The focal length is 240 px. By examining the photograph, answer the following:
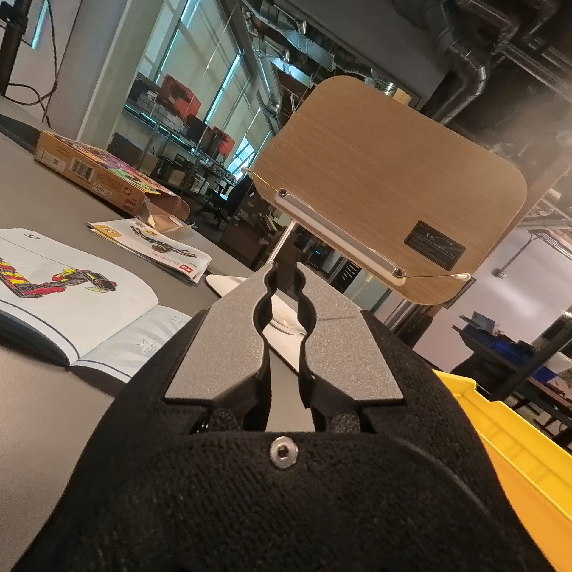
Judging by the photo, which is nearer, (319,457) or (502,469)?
(319,457)

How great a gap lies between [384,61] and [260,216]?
6.127ft

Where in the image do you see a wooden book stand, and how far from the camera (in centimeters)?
(387, 192), 34.0 centimeters

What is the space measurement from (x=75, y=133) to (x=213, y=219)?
6.729 feet

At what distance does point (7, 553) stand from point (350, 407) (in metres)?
0.130

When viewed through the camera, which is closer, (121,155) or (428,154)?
(428,154)

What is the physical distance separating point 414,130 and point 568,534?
1.381 ft

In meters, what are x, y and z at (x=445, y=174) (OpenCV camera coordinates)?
(0.223, -0.156, 0.335)

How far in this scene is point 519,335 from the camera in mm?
4290

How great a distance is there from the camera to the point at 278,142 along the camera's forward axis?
370 mm

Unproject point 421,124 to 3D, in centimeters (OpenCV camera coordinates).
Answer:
(19.6, -23.5, 34.8)

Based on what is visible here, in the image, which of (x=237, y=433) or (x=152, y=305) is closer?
(x=237, y=433)

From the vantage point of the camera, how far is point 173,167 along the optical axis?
3.856m

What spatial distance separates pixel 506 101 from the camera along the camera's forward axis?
8.312 ft

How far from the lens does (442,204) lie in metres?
0.330

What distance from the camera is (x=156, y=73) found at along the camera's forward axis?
3392mm

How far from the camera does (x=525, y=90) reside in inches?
94.25

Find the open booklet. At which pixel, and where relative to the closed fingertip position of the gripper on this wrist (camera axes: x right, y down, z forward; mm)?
(62,294), offset (-155, 19, 13)

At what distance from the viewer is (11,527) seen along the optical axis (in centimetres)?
8.8
